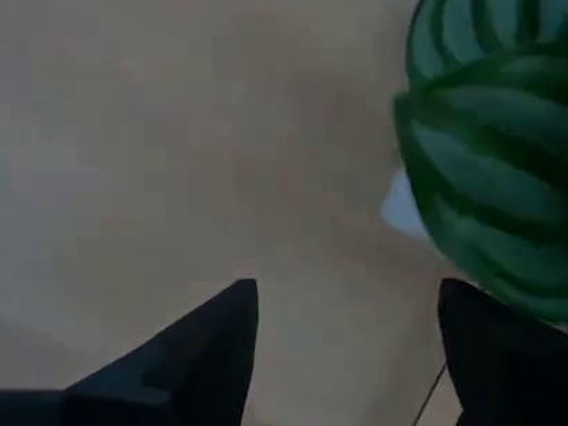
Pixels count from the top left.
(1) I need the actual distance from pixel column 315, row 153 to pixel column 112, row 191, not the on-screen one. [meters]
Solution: Around 0.081 meters.
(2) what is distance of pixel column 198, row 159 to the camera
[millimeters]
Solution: Around 176 millimeters.
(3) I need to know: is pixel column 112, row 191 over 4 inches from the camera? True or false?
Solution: True.
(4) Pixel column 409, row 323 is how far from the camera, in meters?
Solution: Around 0.203 meters.
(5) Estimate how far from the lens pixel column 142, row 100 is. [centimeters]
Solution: Around 17.0 centimeters.
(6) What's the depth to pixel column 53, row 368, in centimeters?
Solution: Around 16.6 centimeters.
